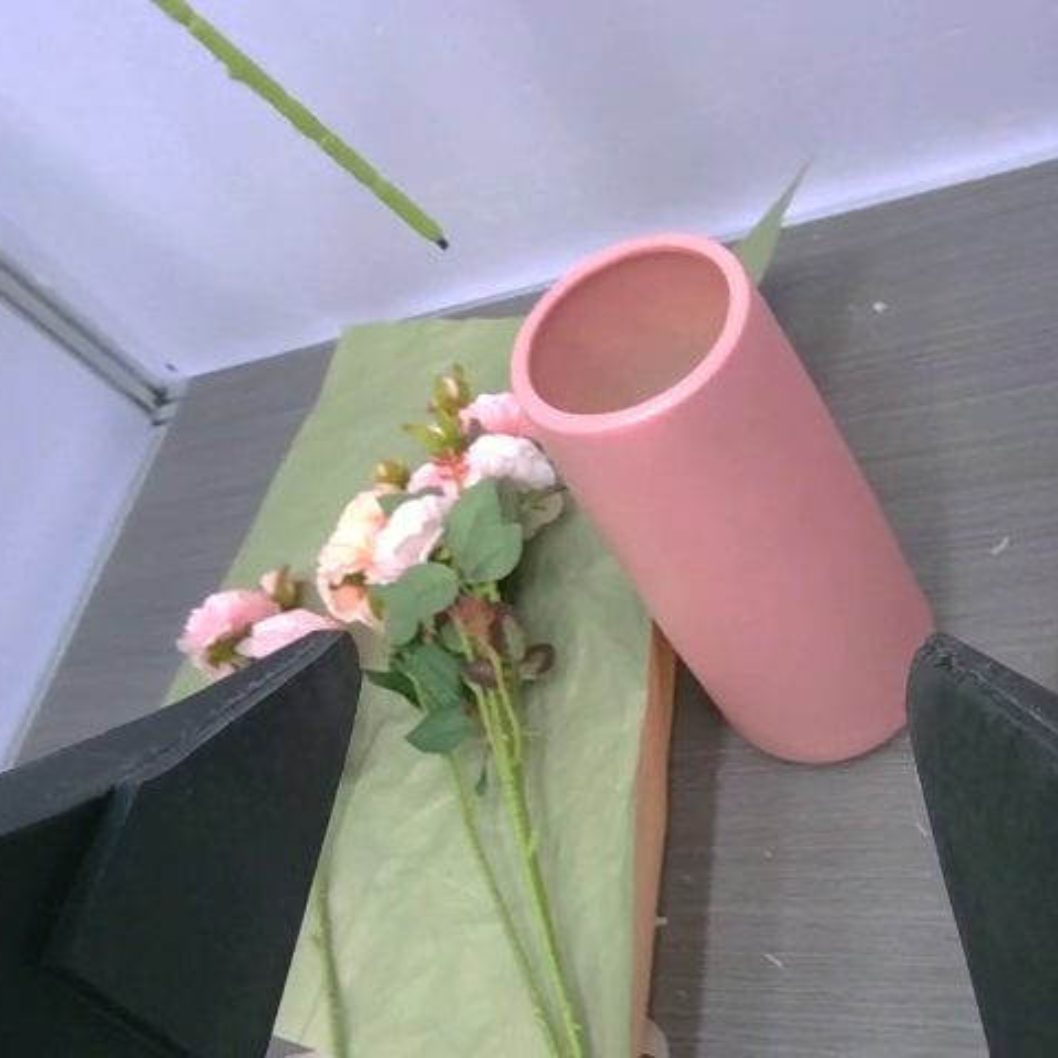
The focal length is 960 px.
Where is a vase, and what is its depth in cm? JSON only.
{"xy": [651, 463], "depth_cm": 30.6}
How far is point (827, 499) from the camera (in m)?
0.359
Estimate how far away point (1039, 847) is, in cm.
10.1
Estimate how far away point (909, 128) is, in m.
0.680
